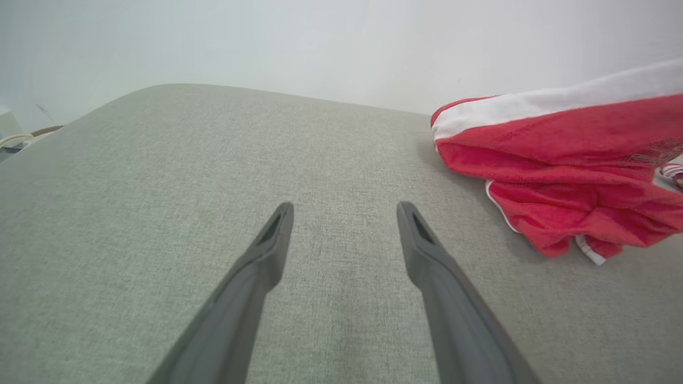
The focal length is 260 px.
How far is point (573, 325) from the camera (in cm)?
15.3
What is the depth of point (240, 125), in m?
0.282
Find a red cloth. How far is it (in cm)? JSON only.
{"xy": [570, 160], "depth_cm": 17.7}
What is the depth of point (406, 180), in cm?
23.8
